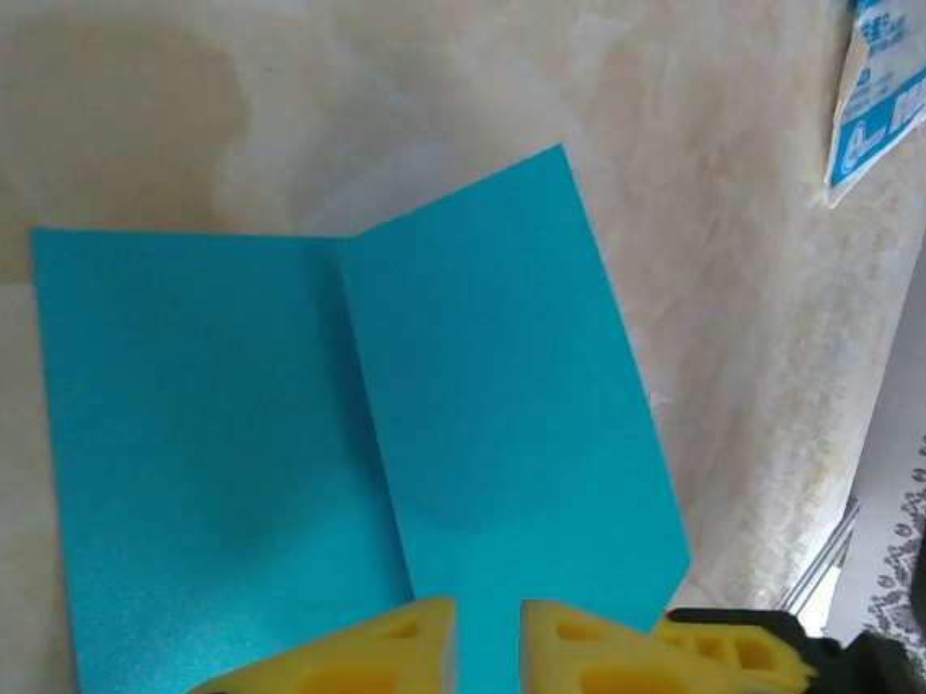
Should the TCP slide left or right to align with the blue paper @ (227, 525)?
[1] left
[2] right
Answer: 1
I want to know how far the blue paper @ (227, 525) is from the camera.
[1] 3.6 inches
[2] 2.3 inches
Answer: 1
how much up/down does the arm need to go, in the gripper's frame, to face the blue paper @ (227, 525) straight on
(Unit: inches)
Answer: Up by 0.6 inches.
